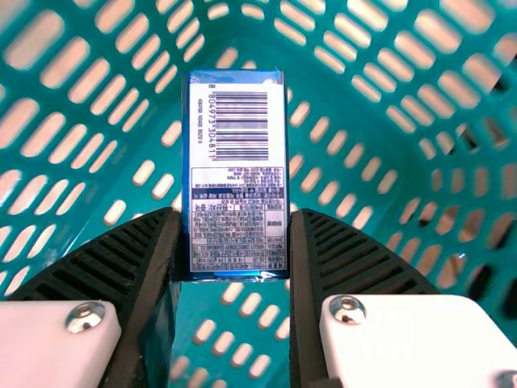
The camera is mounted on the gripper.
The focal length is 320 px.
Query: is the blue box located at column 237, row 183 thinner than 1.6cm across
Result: no
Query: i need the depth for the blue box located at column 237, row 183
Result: The depth is 11.7cm.
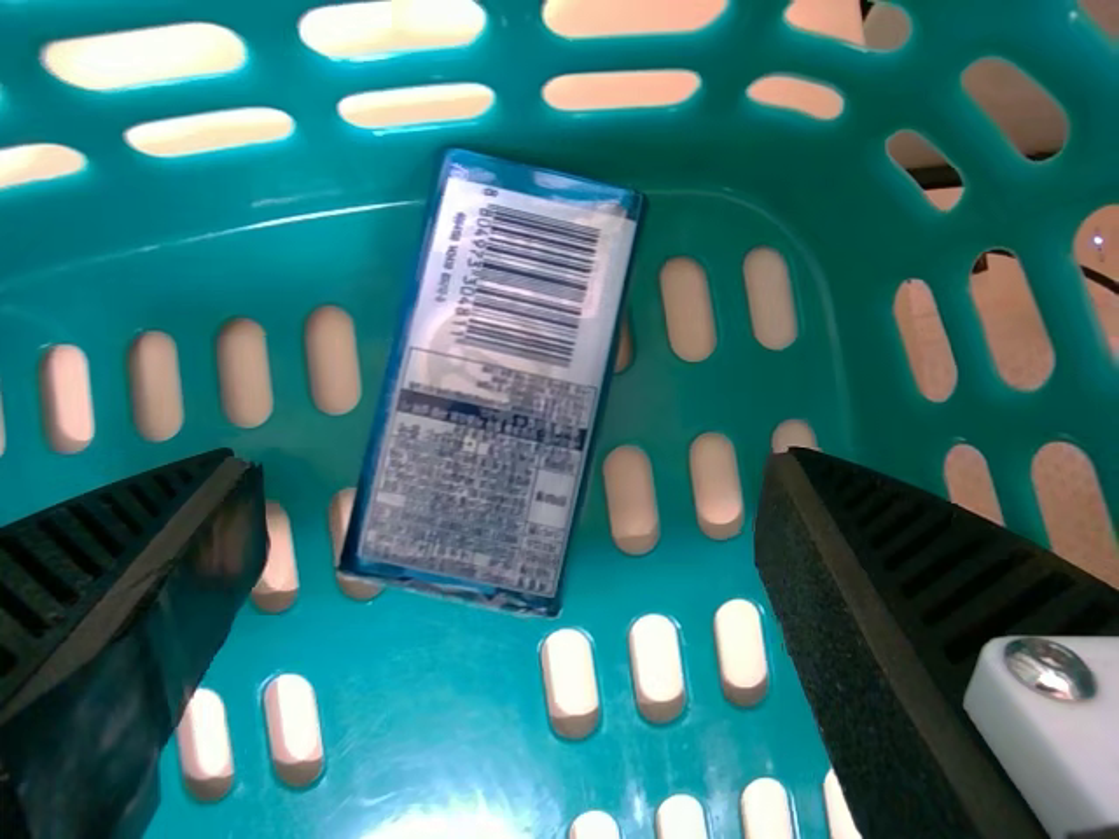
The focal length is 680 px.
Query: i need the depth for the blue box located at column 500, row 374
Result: The depth is 11.8cm.
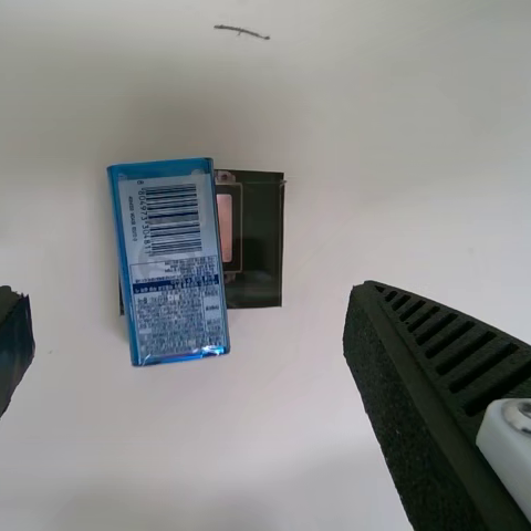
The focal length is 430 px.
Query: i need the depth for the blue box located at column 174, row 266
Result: The depth is 16.0cm.
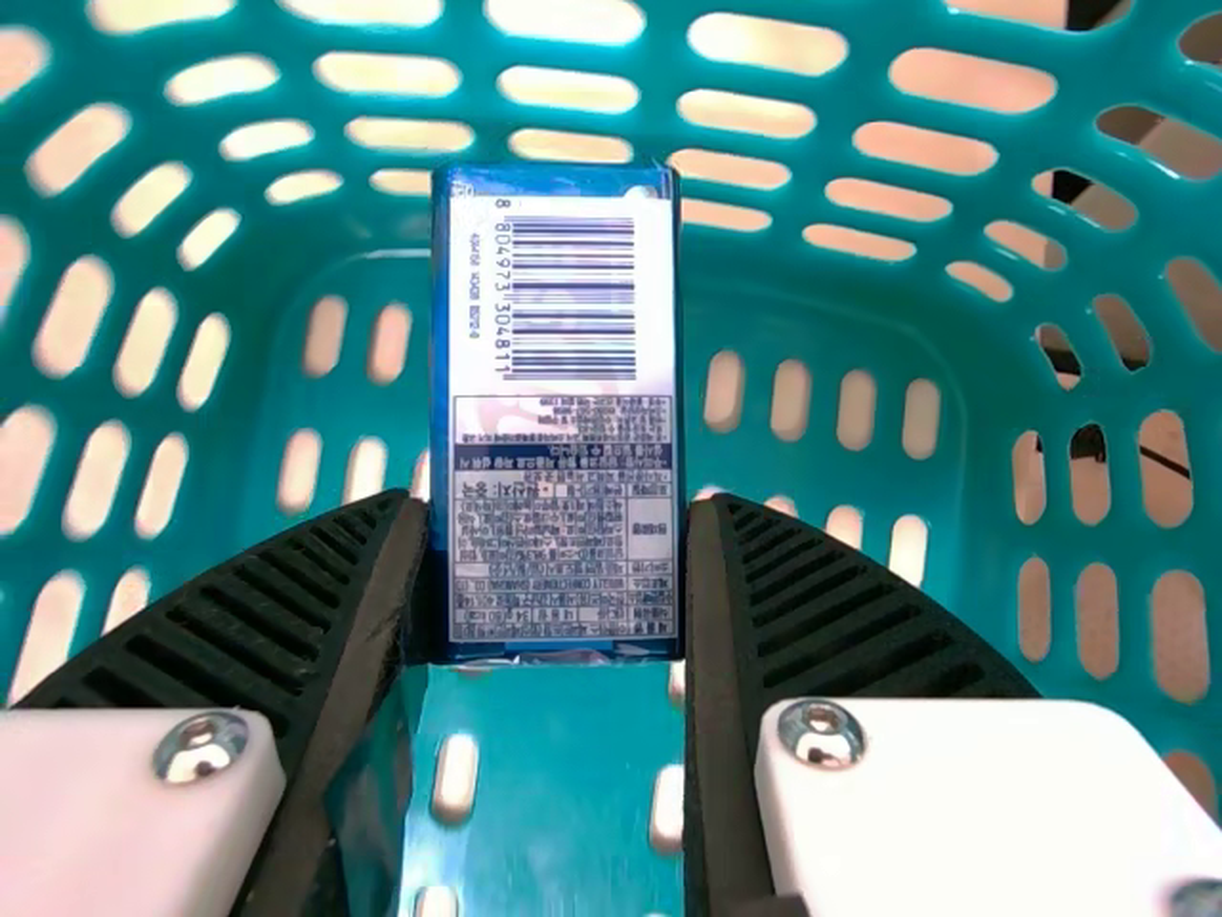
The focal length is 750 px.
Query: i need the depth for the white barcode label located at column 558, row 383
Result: The depth is 11.7cm.
